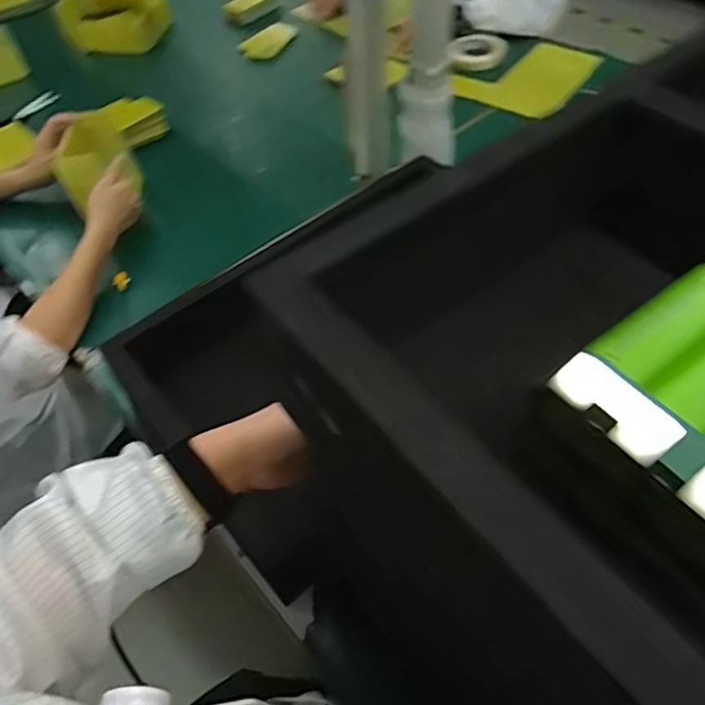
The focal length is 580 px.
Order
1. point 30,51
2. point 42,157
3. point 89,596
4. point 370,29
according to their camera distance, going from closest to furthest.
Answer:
point 89,596 < point 370,29 < point 42,157 < point 30,51

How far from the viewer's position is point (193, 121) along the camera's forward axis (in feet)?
4.17

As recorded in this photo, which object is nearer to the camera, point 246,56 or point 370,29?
point 370,29

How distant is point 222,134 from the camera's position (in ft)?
4.04

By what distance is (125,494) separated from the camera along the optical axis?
0.39 meters

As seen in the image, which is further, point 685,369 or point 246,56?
point 246,56

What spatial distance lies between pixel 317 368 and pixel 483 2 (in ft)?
4.58

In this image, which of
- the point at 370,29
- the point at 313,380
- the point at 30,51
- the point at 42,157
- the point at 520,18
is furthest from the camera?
the point at 30,51

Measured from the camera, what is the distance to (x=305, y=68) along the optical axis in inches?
54.78

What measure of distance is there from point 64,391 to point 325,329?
2.996 feet

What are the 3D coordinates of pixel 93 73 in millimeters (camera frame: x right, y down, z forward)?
(-646, -697, 1457)

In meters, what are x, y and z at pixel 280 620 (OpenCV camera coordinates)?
(-0.076, 0.280, 0.611)

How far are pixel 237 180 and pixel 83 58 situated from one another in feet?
2.29

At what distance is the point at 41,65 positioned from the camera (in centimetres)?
152.4

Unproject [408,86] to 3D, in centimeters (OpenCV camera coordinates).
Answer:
(8.5, -40.7, 89.3)

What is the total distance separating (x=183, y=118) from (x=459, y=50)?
65.3 cm

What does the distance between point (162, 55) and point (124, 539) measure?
1365mm

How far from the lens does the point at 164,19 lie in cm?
156.1

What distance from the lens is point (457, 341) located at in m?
0.50

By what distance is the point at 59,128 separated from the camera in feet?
3.37

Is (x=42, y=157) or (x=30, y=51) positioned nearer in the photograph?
(x=42, y=157)

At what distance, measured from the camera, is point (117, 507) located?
38.6cm

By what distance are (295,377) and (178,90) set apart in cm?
124.8
